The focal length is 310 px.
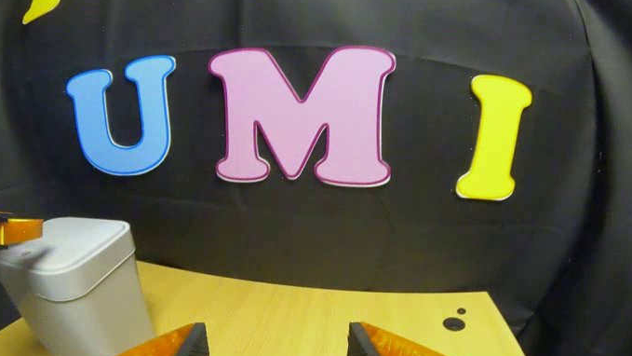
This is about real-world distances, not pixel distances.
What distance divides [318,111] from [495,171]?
15.22 inches

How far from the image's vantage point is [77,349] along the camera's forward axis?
25.4 centimetres

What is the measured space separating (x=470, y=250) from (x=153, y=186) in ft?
2.524

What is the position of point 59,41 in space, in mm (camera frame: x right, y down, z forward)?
(-628, -436, 465)

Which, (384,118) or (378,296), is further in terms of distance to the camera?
(378,296)

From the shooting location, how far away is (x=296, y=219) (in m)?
0.622

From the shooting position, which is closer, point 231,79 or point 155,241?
point 231,79

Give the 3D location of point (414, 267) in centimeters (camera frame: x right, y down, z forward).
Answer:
(23.8, 22.8, 64.3)

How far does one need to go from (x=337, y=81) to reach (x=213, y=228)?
1.493 ft

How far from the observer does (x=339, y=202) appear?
0.597 m

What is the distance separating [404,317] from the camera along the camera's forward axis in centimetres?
59.8

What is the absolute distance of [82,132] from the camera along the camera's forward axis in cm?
55.2

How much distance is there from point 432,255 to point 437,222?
100 mm

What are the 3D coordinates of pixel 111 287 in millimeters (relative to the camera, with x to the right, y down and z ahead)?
(-291, 176, 325)

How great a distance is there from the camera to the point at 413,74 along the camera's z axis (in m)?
0.491

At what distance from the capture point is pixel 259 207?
24.38 inches

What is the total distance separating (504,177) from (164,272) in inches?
35.66

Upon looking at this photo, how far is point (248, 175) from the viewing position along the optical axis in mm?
591

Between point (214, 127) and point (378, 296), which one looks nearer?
point (214, 127)

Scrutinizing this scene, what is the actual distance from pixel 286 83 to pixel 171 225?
0.467 meters

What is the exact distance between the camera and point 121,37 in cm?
49.2
